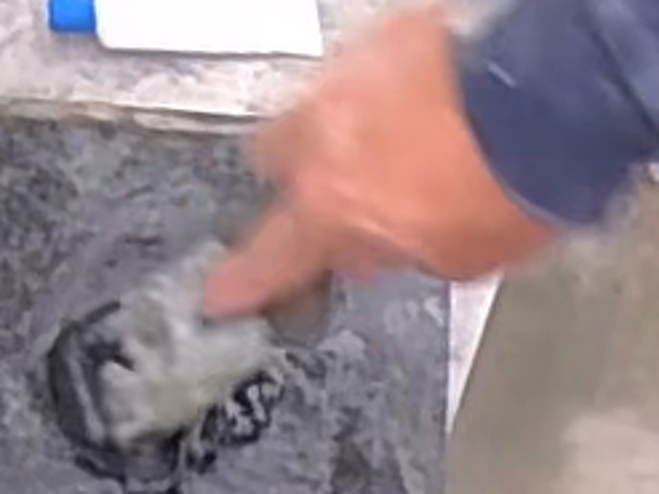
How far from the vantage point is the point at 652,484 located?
137.4cm

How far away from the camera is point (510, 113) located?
1.389ft

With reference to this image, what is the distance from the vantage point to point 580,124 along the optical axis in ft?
1.355

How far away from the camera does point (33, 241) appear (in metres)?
0.600

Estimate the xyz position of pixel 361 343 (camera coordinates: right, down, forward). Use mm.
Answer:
(11, 34, 593)

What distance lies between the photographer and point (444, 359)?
0.596m

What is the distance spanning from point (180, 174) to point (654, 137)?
245 mm

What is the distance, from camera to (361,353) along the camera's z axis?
0.591 metres

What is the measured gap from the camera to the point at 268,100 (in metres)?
0.660

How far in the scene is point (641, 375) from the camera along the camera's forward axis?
4.538 feet

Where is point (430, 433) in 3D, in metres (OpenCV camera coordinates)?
(0.035, 0.065, 0.581)

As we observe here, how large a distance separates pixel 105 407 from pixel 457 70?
19.1 cm

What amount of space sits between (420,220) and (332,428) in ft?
0.521

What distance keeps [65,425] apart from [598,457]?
0.877 m

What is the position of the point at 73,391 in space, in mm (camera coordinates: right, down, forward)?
(-88, 50, 557)

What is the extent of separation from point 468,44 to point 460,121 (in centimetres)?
2.1

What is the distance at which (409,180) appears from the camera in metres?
0.436
